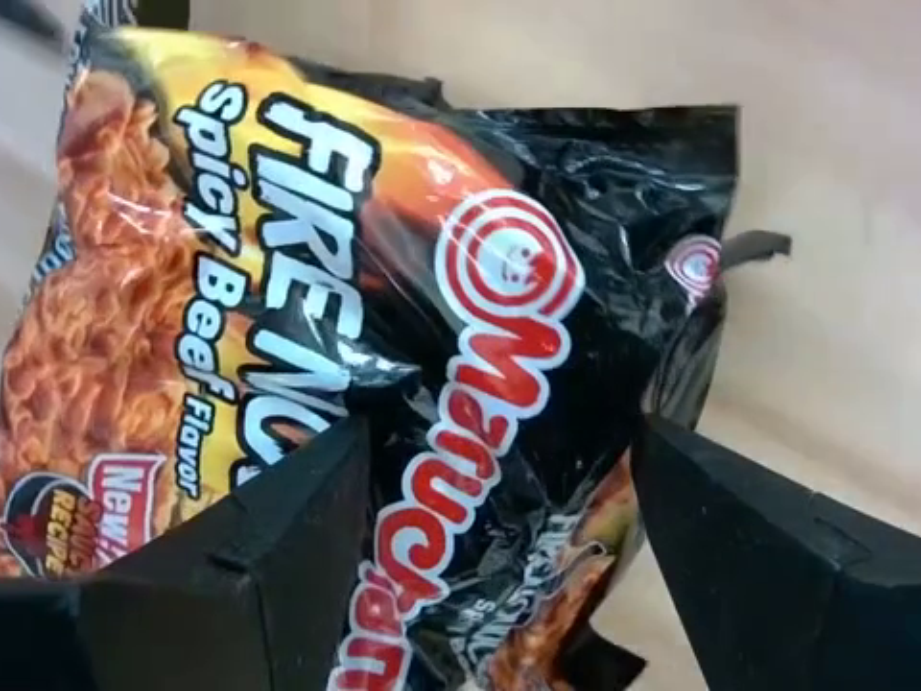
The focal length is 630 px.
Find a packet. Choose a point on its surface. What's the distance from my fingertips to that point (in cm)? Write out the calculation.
Where the fingertips would meet: pixel (517, 452), depth ~ 10.9 cm
Packet: pixel (338, 246), depth ~ 9.5 cm
Ahead = object depth - fingertip depth = 9.5 - 10.9 = -1.4 cm
Right of the fingertips ~ -2.9 cm
Down from the fingertips ~ -3.4 cm
Distance = sqrt(ahead**2 + right**2 + down**2) = sqrt((-1.4)**2 + (-2.9)**2 + (-3.4)**2) = 4.7 cm
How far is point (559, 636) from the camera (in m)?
0.112
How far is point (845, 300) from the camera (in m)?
0.123
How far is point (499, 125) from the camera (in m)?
0.095
